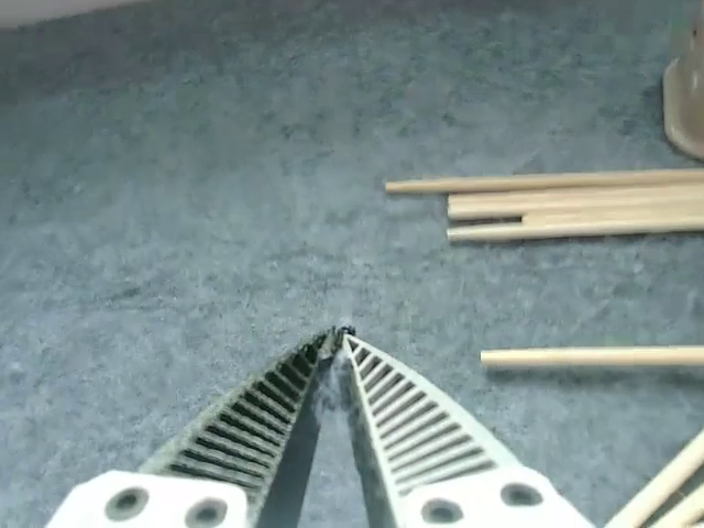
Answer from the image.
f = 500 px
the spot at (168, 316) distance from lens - 22 cm
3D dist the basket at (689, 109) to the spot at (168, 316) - 24 cm
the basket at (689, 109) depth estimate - 21 cm
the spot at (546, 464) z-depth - 16 cm
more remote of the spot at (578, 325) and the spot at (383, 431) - The spot at (578, 325)
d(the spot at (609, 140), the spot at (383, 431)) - 20 cm
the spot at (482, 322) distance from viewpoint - 19 cm
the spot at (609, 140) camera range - 23 cm
